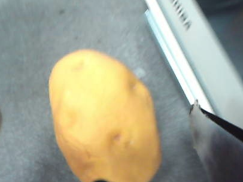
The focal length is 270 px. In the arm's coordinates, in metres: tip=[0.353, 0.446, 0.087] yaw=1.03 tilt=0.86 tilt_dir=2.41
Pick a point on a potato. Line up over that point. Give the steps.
Potato: pixel (104, 120)
Spot straight below the gripper: (93, 114)
Error right in the picture ≈ 0.006 m
Error up in the picture ≈ -0.004 m
Picture right, in the arm's axes = (cos(yaw), sin(yaw)) = (cos(1.03), sin(1.03)) = (0.515, 0.857)
Picture up, in the arm's axes = (-sin(yaw), cos(yaw)) = (-0.857, 0.515)
Move = error right × picture right + error up × picture up = 0.006 × (0.515, 0.857) + (-0.004) × (-0.857, 0.515) = (0.007, 0.003) m
Target = tip + move = (0.353, 0.446) + (0.007, 0.003) = (0.360, 0.449) m
Length of the move = √(0.007² + 0.003²) = 0.008 m
Lined up to begin with (within 0.02 m)? 0.008 < 0.02, so yes
